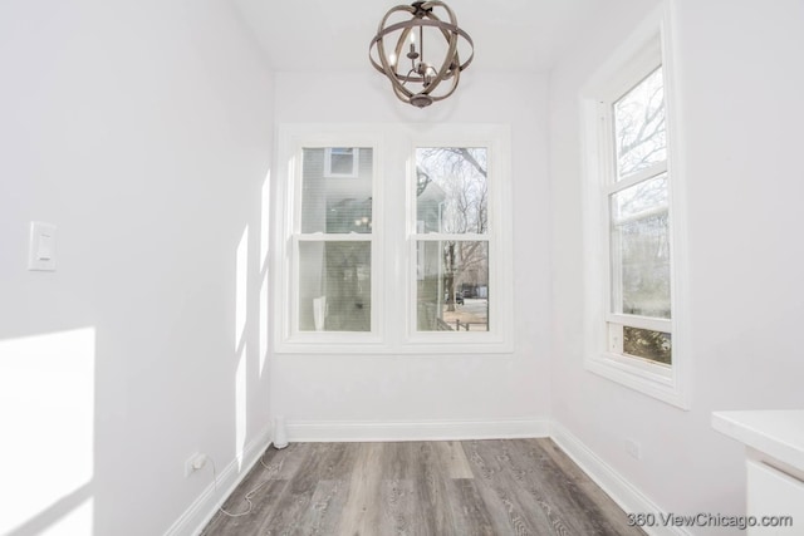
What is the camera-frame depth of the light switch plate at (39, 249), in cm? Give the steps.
Opposite edges: (42, 222), (41, 271)
Actual size parallel to the image plane ≈ 13.8 cm
Size in the image = sqrt((42 - 41)^2 + (271 - 222)^2) = 49 px
Focal length ≈ 360 px
Distance = focal length * actual size / size in the image = 360 * 13.8 / 49 = 101.4 cm
